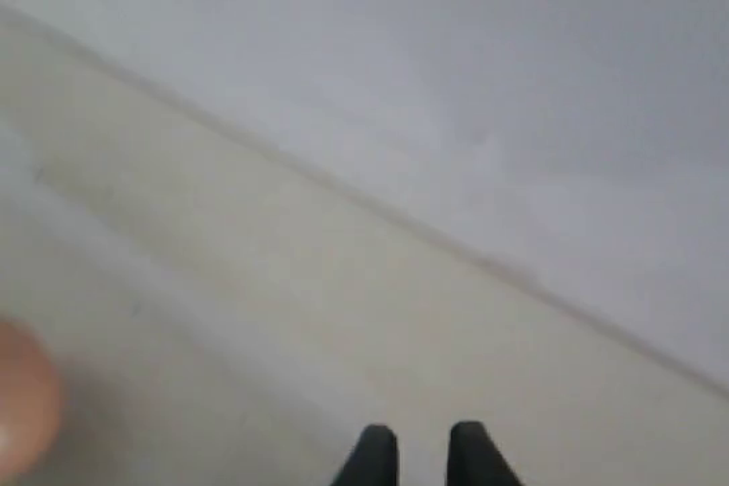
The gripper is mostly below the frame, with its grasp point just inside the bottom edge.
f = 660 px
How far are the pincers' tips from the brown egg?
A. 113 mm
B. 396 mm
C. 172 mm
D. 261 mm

A. 113 mm

